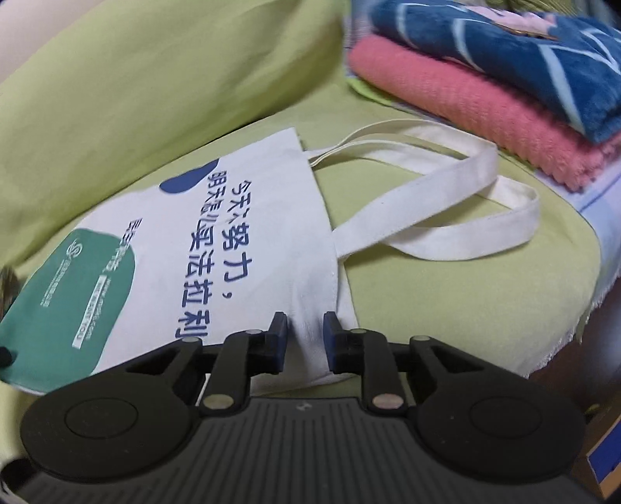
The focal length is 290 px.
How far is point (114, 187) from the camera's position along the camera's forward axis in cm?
49.3

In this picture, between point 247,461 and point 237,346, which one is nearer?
point 247,461

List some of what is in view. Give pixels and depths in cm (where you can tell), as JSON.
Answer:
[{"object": "folded pink towel", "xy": [485, 101], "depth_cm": 26.8}, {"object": "blue patterned towel", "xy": [524, 58]}, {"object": "green back cushion", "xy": [155, 78], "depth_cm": 41.1}, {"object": "bag", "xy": [233, 233]}]

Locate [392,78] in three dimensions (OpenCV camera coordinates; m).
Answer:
(0.137, -0.270, 0.390)

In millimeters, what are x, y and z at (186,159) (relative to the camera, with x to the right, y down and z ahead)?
(-216, -161, 480)

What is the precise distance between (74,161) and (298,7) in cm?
53.3

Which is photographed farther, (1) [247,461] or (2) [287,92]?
(2) [287,92]

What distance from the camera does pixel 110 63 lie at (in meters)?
0.36

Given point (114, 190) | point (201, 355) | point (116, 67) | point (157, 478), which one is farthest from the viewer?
point (114, 190)

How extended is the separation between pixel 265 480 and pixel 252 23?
1.941ft

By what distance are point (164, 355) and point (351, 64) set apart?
0.57m

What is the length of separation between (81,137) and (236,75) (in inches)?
13.00

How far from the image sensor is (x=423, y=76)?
343 millimetres

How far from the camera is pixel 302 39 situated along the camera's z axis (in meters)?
0.45

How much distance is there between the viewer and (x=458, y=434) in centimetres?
4.3

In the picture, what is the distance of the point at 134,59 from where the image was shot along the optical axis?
1.234ft

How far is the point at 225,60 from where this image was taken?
43.6cm

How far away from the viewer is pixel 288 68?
0.48m
